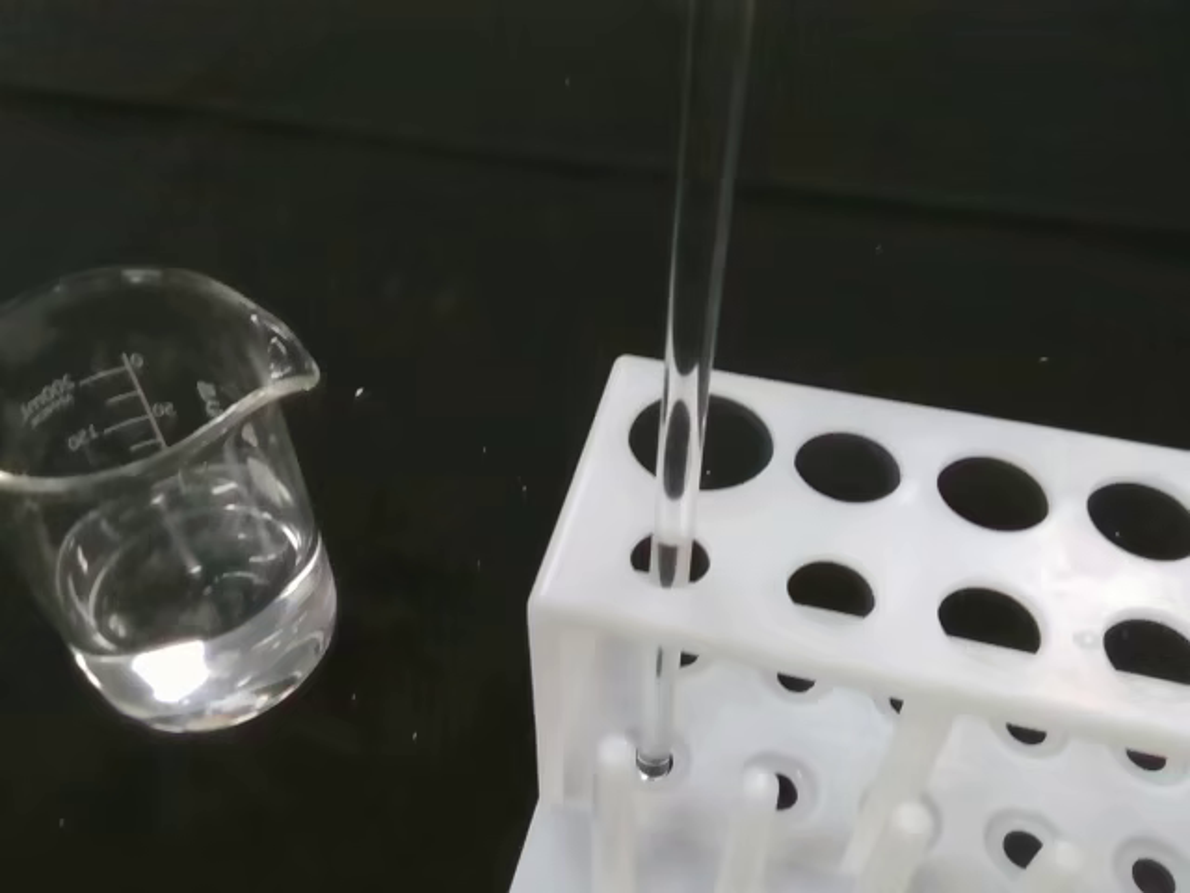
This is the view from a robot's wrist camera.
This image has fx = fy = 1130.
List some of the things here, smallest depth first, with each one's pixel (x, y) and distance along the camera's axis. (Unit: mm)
white test tube rack: [919, 650]; 202 mm
glass beaker: [155, 505]; 252 mm

